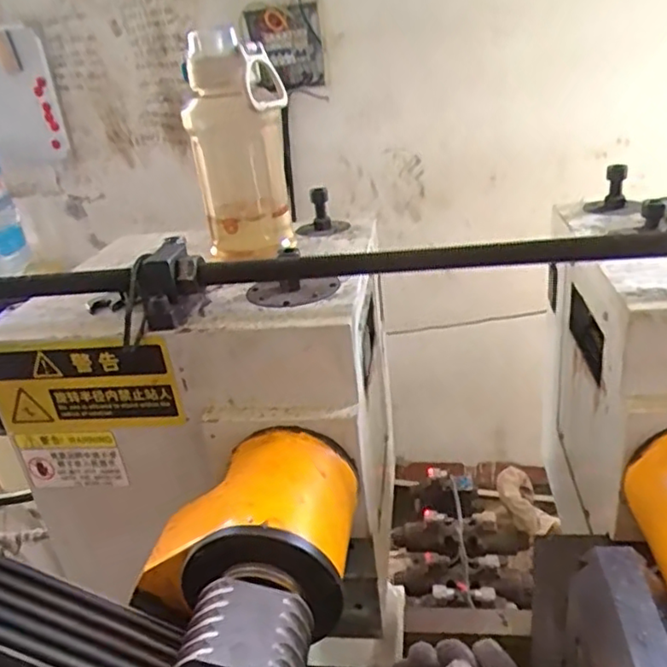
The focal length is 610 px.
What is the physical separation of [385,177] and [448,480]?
81.9 centimetres

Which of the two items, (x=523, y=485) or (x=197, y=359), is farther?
(x=523, y=485)

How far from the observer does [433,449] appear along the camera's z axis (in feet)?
6.876

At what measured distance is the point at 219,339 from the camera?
0.570 metres

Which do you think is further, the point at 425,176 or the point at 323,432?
the point at 425,176

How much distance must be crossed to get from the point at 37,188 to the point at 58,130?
22.5 centimetres

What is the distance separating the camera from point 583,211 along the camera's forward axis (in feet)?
2.491

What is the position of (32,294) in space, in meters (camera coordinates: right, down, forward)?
(-0.310, -0.040, 0.633)

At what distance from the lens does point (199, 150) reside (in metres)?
0.632

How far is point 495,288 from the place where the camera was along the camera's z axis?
64.74 inches

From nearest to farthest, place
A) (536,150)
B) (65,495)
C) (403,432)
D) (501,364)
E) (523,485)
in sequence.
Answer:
(65,495), (523,485), (536,150), (501,364), (403,432)

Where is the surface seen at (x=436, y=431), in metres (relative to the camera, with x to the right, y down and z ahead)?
(0.342, 0.325, 2.042)

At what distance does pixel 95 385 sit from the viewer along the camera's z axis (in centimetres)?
60.2

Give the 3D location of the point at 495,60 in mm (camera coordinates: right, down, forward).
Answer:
(404, -680, 1526)

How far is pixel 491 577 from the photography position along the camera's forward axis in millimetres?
1264

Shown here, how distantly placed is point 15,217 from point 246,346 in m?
1.460

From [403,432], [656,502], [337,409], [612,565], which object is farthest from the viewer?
[403,432]

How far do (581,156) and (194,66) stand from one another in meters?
1.298

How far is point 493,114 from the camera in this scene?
1.585m

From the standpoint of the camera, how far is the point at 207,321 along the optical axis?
0.573m

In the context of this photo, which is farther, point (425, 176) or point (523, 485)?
point (425, 176)

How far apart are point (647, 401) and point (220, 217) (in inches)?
17.93

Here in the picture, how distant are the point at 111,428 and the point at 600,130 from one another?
4.718ft
